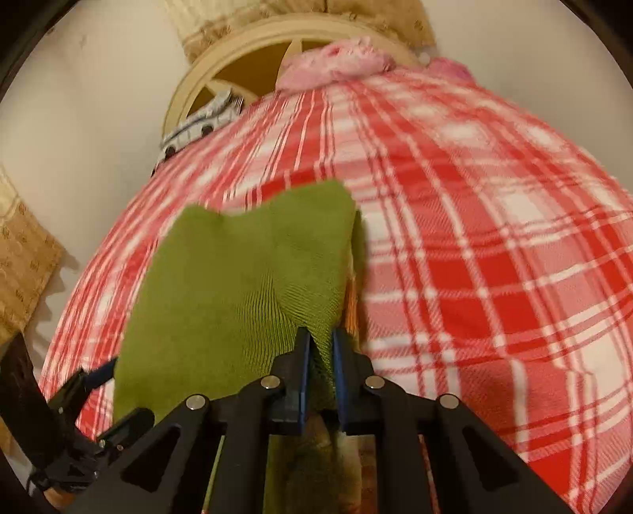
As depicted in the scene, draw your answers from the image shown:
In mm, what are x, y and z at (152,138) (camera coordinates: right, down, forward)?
(-1275, -1024, 1328)

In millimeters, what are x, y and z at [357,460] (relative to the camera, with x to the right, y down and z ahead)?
(20, 98, 98)

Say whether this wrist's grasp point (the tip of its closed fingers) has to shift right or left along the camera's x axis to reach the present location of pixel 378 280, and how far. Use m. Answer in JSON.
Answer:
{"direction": "right", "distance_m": 0.042}

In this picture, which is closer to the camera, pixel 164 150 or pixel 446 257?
pixel 446 257

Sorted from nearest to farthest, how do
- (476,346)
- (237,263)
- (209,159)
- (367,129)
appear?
(476,346) < (237,263) < (367,129) < (209,159)

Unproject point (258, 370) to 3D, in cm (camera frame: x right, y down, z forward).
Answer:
(-3.3, 5.3, 12.2)

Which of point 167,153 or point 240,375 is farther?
point 167,153

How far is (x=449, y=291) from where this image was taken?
5.82 inches

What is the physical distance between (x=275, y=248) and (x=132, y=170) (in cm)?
224.2

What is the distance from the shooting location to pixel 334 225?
157mm

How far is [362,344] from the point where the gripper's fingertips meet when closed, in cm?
3.2

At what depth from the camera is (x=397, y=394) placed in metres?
0.068

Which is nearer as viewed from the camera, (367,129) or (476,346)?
(476,346)

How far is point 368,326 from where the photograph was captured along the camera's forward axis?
15.2cm

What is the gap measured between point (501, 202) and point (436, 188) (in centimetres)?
6.8

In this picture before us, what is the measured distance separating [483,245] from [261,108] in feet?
3.660

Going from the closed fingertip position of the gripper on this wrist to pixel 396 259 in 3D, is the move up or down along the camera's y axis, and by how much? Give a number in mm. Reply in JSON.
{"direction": "up", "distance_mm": 46}

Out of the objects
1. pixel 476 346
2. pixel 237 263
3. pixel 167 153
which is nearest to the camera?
pixel 476 346

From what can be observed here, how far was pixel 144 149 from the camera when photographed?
1380 mm

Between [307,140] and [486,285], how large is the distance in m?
0.395

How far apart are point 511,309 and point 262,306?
162mm

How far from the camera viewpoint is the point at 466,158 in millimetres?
221

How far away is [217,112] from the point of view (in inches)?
40.26

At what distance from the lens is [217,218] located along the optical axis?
0.783ft

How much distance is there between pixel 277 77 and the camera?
42.83 inches

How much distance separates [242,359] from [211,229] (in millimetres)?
149

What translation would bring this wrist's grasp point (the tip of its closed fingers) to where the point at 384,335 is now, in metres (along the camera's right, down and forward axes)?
(0.039, 0.002, 0.015)
